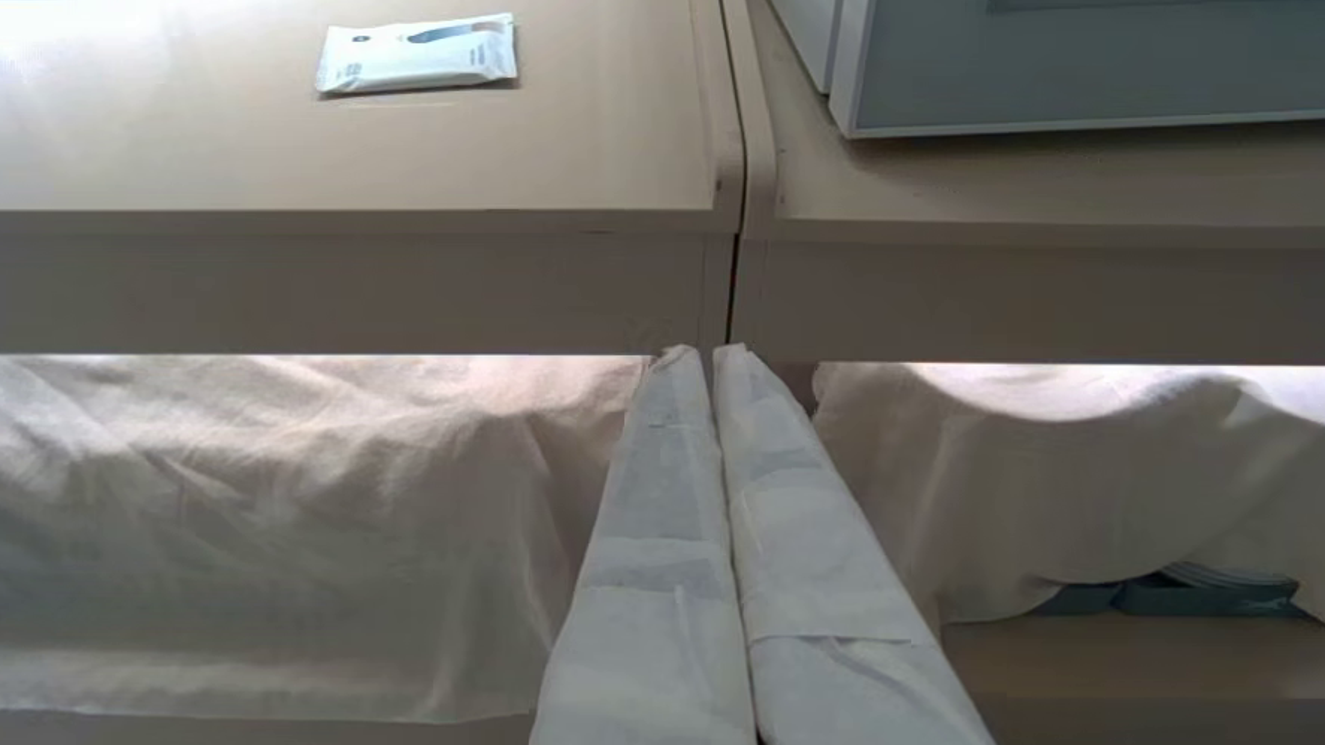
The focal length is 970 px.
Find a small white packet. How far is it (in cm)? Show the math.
Pixel: (417, 53)
Edges: (318, 63), (514, 47)
Apparent size = √((514 − 318)² + (63 − 47)²) = 197 px
Real size ≈ 12.4 cm
Depth = focal length × real size / apparent size = 970 × 12.4 / 197 = 61.1 cm
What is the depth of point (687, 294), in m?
0.539
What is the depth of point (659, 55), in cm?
62.4
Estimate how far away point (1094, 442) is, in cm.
76.7
